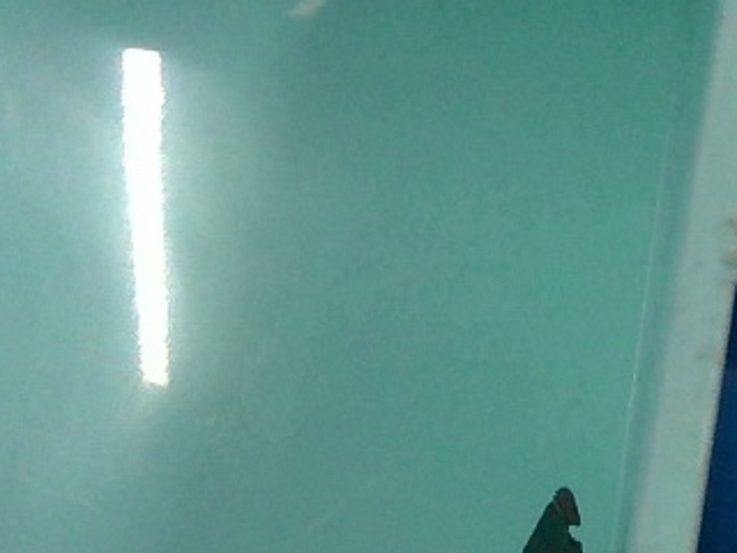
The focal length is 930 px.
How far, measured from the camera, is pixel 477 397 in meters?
0.16

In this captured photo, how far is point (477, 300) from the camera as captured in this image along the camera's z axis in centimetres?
16.2

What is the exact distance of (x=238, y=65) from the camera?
187 millimetres

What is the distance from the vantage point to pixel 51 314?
0.19 meters

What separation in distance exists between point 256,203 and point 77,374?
46mm

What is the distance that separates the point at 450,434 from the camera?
15.7 centimetres

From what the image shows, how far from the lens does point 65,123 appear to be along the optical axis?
19.6 centimetres

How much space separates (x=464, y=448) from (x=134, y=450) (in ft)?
0.20

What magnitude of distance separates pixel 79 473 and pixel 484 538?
76mm

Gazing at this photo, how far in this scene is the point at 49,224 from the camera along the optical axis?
0.630ft

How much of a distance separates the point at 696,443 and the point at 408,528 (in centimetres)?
9.1

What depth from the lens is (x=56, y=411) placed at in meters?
0.18

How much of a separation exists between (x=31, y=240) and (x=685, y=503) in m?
0.15

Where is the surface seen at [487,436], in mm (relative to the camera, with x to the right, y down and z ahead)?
(20, 27, 155)

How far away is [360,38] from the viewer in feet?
0.59

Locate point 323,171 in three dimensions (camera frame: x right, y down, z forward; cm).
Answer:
(-0.8, -1.9, 17.7)

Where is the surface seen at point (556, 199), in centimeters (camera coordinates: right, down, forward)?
(3.3, -1.4, 16.2)

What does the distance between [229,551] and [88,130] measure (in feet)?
0.29
